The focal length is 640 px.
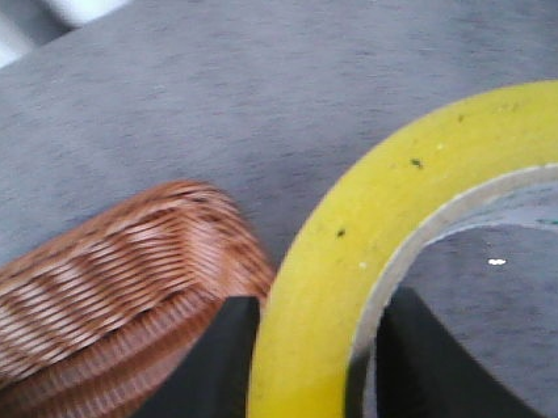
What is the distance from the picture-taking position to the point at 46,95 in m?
0.49

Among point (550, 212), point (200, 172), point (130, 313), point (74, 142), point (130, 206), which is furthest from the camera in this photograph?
point (74, 142)

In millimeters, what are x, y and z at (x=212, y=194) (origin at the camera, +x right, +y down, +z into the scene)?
(-35, -8, 344)

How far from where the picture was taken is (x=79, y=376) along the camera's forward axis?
1.253ft

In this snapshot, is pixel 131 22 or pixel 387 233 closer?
pixel 387 233

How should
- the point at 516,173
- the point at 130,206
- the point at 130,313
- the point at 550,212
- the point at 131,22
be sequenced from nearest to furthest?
the point at 516,173, the point at 550,212, the point at 130,206, the point at 130,313, the point at 131,22

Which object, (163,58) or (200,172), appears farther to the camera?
(163,58)

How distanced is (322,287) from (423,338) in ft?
0.05

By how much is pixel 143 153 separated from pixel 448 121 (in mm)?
374

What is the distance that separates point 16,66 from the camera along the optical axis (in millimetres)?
506

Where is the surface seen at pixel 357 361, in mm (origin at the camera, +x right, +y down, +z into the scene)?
(11, 21, 90)

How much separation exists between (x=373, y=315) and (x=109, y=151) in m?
0.39

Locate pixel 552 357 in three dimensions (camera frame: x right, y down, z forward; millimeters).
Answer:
(144, 78, 336)

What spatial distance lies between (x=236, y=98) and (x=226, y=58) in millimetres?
37

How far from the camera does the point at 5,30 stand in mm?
475

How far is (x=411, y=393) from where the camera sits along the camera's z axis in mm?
85

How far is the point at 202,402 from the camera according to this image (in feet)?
0.25

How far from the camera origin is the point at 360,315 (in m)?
0.09

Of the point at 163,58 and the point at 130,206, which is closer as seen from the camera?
the point at 130,206

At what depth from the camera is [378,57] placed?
439mm

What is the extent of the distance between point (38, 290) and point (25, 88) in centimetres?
20.5

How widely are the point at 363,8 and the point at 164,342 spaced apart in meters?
0.27

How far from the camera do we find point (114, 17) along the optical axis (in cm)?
50.5
